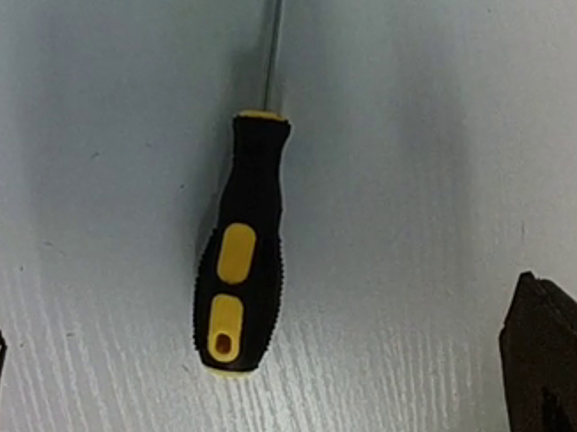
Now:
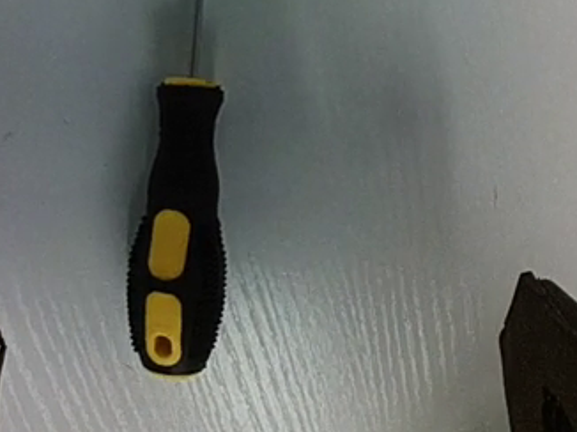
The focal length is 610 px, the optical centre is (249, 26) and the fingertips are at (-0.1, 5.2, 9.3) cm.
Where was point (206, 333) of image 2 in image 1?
[262, 334]
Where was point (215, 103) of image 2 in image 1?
[282, 135]
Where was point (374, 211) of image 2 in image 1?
[414, 240]
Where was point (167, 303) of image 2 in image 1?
[230, 304]
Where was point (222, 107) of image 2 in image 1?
[288, 138]
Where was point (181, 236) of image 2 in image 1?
[248, 246]
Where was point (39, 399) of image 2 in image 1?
[99, 396]
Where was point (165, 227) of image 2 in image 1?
[234, 238]
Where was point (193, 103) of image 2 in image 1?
[264, 133]
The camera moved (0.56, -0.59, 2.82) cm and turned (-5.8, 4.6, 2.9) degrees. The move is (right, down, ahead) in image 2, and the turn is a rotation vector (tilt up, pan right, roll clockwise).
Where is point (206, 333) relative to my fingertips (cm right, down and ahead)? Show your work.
In image 1: (262, 334)
Lens distortion: noticeable, but triangulation still works here
Corrected for the turn = (262, 334) rotated by (5.8, -4.6, -2.9) degrees = (227, 260)
Disparity in y = 260 - 333 = -73 px
Pixels from centre = 260 - 26 = 234 px
Depth = (focal length × move down - pixels from centre × move ahead) / disparity = (610 × (-0.59) - 234 × 2.82) / (-73) = (-359.9 - 659.88) / (-73) = -1019.78 / (-73) = 14.0 cm
Right of the camera ≈ -1.1 cm
Down from the camera ≈ 7.7 cm
Offset = (right, down, depth) - fingertips = (-1.1, 7.7, 14.0) - (-0.1, 5.2, 9.3) = (-1.0, 2.5, 4.7) cm
Between the fingers? no
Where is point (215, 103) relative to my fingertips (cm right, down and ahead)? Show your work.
In image 1: (282, 135)
Lens distortion: small
Corrected for the turn = (282, 135) rotated by (5.8, -4.6, -2.9) degrees = (237, 72)
Disparity in y = 72 - 103 = -31 px
Pixels from centre = 72 - 26 = 46 px
Depth = (focal length × move down - pixels from centre × move ahead) / disparity = (610 × (-0.59) - 46 × 2.82) / (-31) = (-359.9 - 129.72) / (-31) = -489.62 / (-31) = 15.8 cm
Right of the camera = (x - centre x) × depth / focal length = (215 - 249) × 15.8 / 610 = -0.9 cm
Down from the camera = (y - centre y) × depth / focal length = (103 - 26) × 15.8 / 610 = 2.0 cm
Offset = (right, down, depth) - fingertips = (-0.9, 2.0, 15.8) - (-0.1, 5.2, 9.3) = (-0.8, -3.2, 6.5) cm
Between the fingers? no
